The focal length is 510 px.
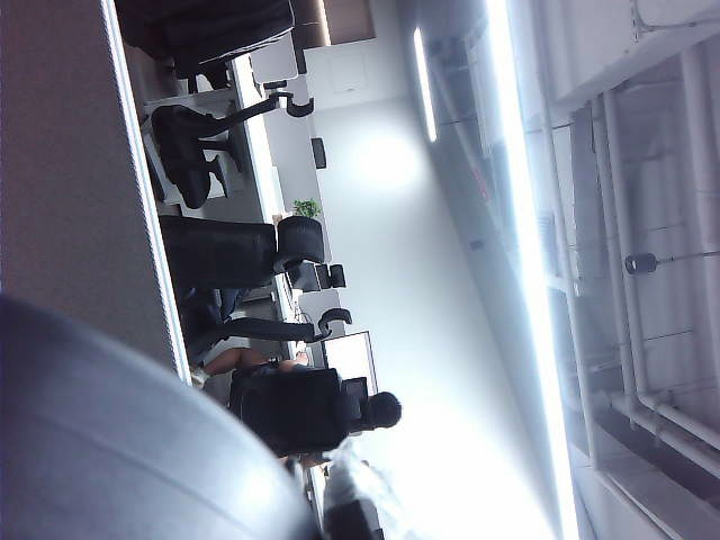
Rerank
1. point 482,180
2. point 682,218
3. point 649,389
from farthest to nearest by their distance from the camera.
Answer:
point 482,180, point 649,389, point 682,218

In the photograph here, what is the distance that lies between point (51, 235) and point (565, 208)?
369.0cm

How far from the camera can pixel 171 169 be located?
277.9cm

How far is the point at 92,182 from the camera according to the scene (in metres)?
0.296

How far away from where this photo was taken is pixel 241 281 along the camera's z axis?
1556 millimetres

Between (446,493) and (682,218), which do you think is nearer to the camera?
(682,218)

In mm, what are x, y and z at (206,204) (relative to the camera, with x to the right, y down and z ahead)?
(-1038, -416, 3323)

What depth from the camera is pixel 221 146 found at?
3152 millimetres

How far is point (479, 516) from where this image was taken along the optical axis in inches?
170.67

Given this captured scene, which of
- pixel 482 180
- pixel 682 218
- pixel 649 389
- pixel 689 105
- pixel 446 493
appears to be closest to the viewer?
pixel 689 105

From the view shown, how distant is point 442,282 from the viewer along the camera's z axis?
16.819 ft

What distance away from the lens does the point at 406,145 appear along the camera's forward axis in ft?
17.773

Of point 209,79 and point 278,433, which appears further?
point 209,79

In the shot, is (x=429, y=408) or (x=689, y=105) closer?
(x=689, y=105)

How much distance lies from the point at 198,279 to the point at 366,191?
3886mm

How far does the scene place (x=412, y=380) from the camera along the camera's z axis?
4.747 metres

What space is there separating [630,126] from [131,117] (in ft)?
10.998

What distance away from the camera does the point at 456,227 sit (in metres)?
5.269

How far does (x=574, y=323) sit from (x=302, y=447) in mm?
2086

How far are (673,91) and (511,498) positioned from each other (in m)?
3.356

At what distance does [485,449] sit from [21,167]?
4717mm

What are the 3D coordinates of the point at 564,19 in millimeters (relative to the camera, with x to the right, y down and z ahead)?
(1172, -1475, 3048)

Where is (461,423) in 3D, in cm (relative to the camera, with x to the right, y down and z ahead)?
(85.7, 139.6, 460.9)
